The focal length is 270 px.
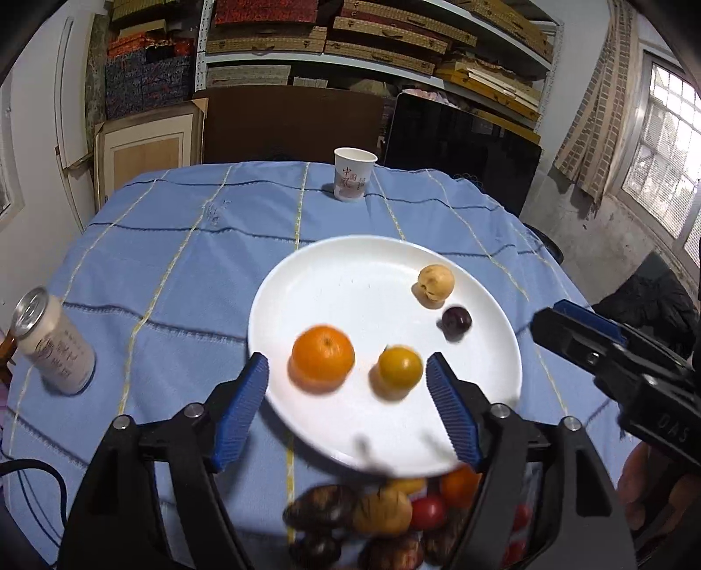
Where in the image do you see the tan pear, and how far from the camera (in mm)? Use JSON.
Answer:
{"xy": [435, 283], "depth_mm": 271}

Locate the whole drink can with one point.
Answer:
[53, 347]

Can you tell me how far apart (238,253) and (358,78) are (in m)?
1.22

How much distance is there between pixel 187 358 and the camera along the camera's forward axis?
0.20 meters

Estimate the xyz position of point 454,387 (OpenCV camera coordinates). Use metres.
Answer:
(0.040, 0.036, 0.090)

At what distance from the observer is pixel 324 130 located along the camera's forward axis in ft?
3.54

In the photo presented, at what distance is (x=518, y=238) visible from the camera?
0.47 metres

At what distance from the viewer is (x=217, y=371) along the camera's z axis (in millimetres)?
202

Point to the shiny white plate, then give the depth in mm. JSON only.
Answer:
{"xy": [351, 272], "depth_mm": 297}

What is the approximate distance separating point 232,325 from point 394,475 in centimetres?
18.8

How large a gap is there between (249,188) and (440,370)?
17.44 inches

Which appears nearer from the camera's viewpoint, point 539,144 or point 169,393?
point 169,393

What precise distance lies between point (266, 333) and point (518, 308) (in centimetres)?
30.9

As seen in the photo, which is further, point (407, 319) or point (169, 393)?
point (407, 319)

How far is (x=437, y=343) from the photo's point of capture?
254mm

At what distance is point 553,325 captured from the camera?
0.10 m

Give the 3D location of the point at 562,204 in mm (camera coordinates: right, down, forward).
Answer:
(1288, -504, 1161)

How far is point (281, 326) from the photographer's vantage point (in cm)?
22.8

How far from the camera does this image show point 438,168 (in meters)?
1.20
